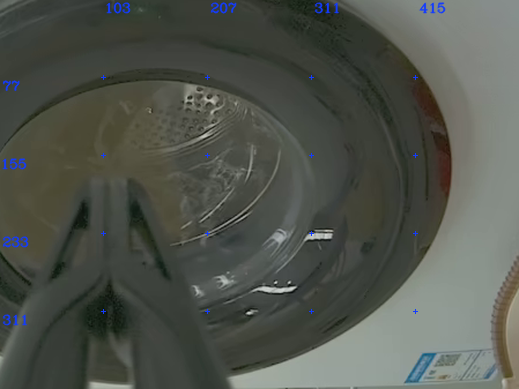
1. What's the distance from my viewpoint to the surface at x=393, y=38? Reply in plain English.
Depth: 0.464 meters.
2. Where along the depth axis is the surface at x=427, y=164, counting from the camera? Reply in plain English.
Estimated at 0.503 meters.
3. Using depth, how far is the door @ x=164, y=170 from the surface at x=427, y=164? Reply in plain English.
Approximately 0.225 meters.
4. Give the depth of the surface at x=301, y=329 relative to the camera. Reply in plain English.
0.643 meters or so.
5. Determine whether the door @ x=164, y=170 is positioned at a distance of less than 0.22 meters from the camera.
no
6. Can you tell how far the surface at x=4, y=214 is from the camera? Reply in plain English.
About 0.503 meters from the camera.
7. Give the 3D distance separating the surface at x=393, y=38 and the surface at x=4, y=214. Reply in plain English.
Approximately 0.365 meters.
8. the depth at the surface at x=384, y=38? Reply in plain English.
The depth is 0.415 meters.
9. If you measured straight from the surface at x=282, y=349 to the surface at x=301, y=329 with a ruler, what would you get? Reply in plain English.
roughly 0.034 meters
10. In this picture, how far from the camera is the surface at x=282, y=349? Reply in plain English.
0.657 meters, roughly.
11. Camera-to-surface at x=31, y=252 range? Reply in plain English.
I'd say 0.553 meters.
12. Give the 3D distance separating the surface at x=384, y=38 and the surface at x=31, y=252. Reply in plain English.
They're about 0.379 meters apart.
